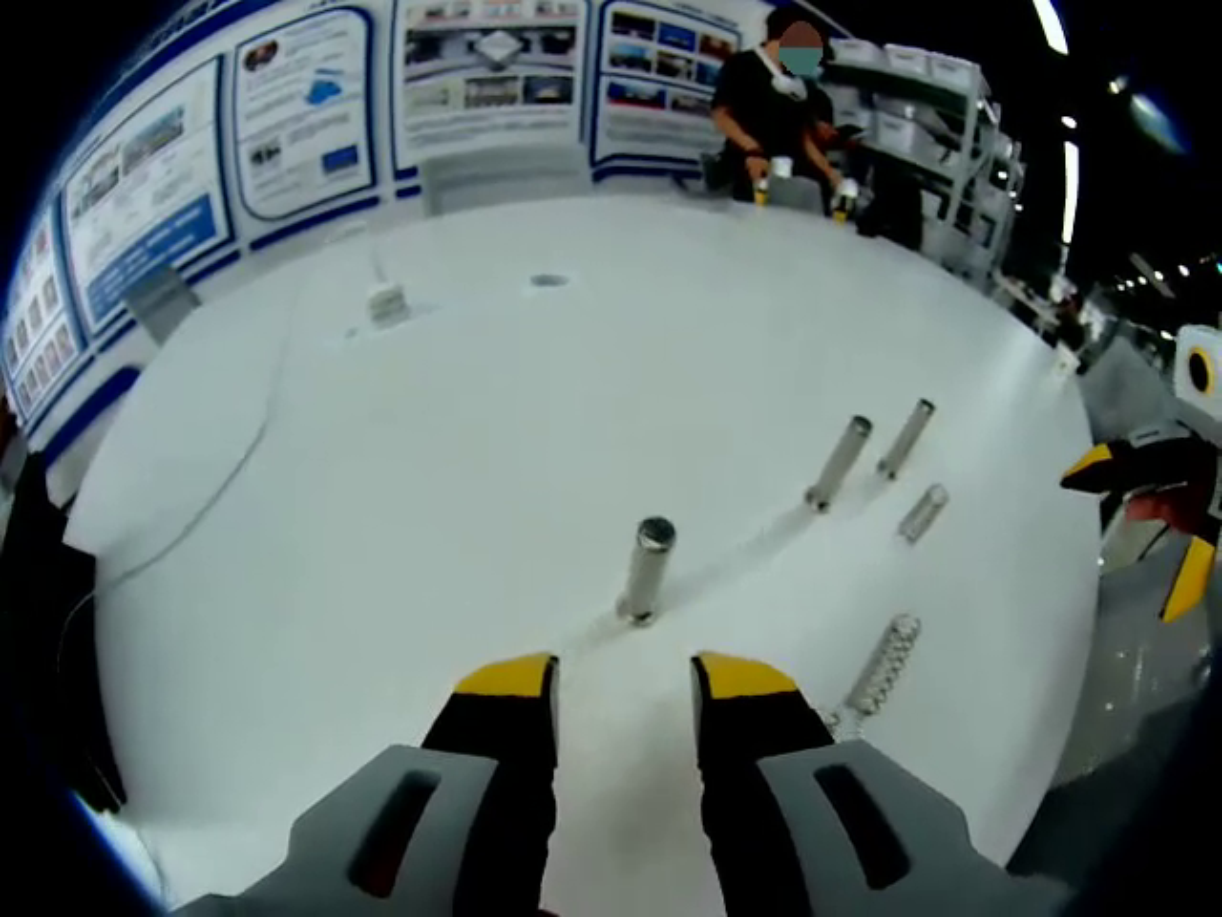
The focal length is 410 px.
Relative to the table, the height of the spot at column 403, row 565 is 0 centimetres.
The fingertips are 3 centimetres off the table.
